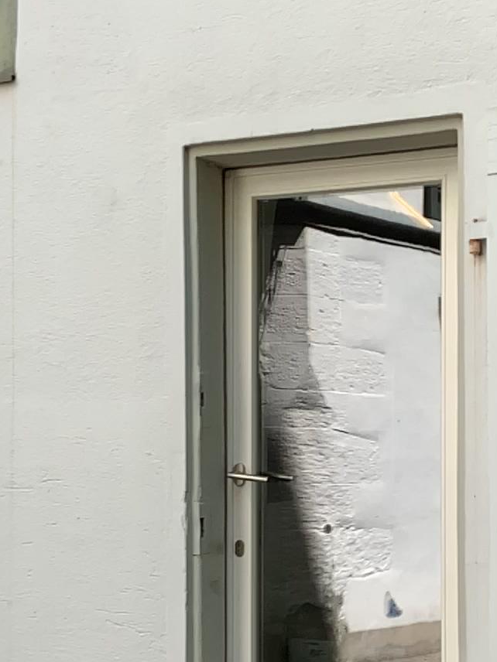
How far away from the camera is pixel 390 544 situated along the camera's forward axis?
176 inches

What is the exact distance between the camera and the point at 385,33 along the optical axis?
10.4 feet

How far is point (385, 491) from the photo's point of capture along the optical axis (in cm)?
448

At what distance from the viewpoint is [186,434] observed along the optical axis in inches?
132

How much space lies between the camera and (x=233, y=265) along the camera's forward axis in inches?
137

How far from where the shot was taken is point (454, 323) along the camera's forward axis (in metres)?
3.13

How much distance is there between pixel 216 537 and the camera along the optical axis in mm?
3306

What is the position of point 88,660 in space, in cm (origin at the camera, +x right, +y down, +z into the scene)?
(-45, 92, 341)

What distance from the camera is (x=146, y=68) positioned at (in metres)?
3.48

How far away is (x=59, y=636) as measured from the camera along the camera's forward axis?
3.46 metres

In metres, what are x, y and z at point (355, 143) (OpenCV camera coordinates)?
(0.27, -0.48, 3.19)

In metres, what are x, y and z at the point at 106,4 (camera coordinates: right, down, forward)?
(-0.40, -0.91, 3.57)
